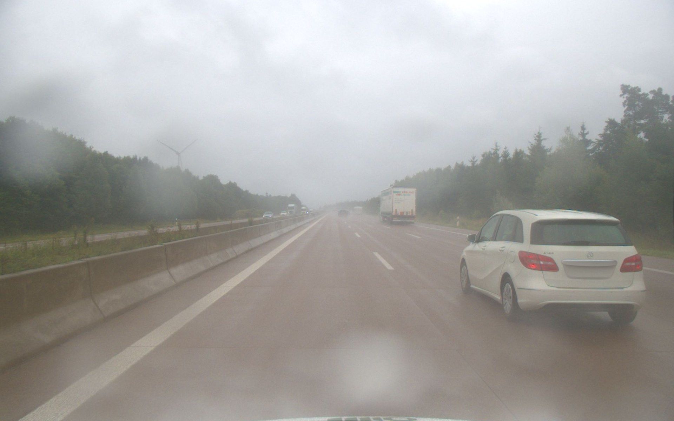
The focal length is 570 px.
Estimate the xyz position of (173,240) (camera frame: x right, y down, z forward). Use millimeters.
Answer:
(-3685, 693, 12340)

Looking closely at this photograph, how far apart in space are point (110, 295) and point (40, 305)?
1767 millimetres

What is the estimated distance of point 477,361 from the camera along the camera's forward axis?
5790 mm

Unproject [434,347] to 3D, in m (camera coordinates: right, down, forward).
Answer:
(1.02, 1.49, 6.30)

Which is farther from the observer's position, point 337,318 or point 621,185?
point 621,185

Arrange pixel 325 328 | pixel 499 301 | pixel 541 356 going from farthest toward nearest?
pixel 499 301 → pixel 325 328 → pixel 541 356

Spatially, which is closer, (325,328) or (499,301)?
(325,328)

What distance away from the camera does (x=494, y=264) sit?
8.87m

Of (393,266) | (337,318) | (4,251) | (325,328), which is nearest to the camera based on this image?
(325,328)

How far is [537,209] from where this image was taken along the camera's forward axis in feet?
25.2

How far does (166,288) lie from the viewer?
10146 mm

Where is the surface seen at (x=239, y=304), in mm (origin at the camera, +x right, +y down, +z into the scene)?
(-1650, 1481, 9056)

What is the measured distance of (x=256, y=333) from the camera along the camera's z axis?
6986 mm

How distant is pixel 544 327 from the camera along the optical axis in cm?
673

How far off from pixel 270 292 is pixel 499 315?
4278mm

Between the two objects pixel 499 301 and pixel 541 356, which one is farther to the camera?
pixel 499 301

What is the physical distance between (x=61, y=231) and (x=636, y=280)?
986 centimetres

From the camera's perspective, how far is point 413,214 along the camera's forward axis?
59972 millimetres

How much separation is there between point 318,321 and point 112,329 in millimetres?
2630

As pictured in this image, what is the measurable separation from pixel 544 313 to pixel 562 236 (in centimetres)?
90

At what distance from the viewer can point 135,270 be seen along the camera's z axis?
921cm

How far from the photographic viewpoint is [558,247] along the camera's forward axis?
20.4 feet

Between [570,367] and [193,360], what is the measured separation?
390 cm
